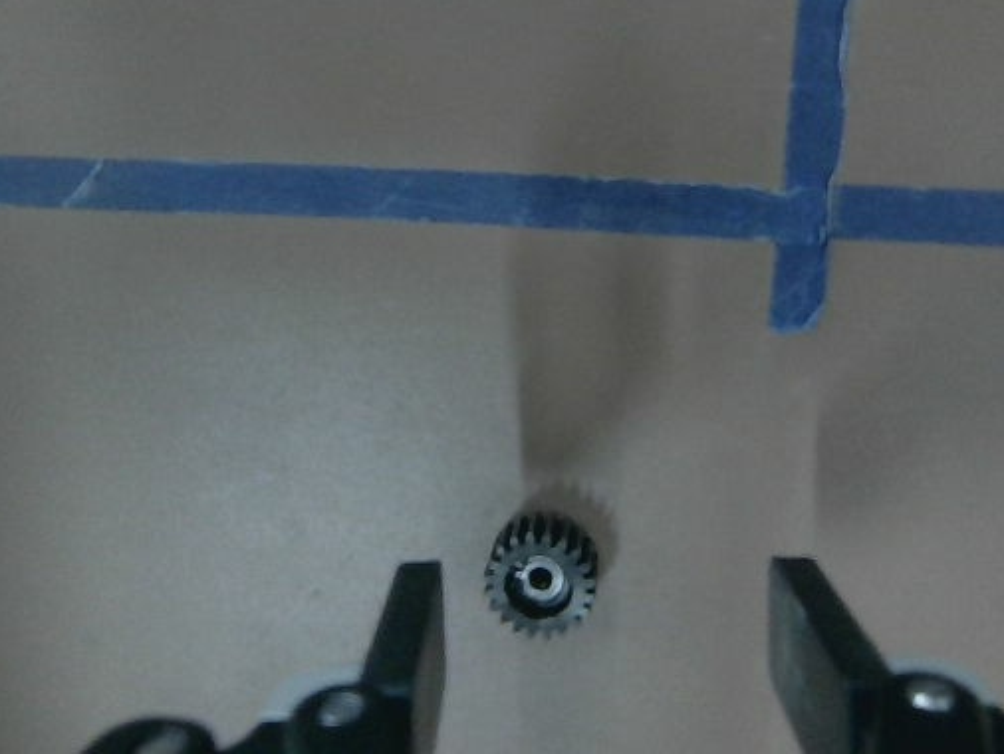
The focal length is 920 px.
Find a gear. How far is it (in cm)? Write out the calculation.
Location: (542, 564)
Opposite edges: (541, 512), (541, 631)
Span in the image = 631 - 512 = 119 px
Real span ~ 2.3 cm
Distance from the camera = focal length * real span / span in the image = 920 * 2.3 / 119 = 17.8 cm
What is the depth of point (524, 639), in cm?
19.0
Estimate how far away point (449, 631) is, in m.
0.19
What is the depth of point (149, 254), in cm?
18.4
